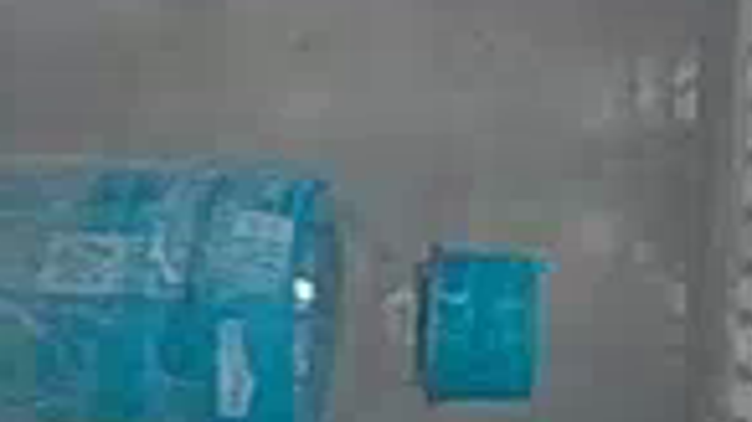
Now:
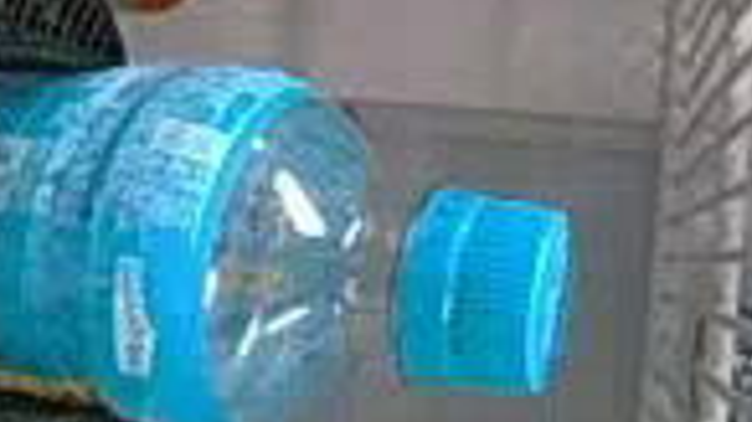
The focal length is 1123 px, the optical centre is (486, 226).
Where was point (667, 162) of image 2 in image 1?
out of view
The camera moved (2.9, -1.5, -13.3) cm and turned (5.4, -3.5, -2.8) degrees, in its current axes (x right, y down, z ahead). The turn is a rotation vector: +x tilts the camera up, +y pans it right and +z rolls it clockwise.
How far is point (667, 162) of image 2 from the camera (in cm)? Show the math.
In image 1: out of view, so can't triangulate
Depth ≈ 48.7 cm
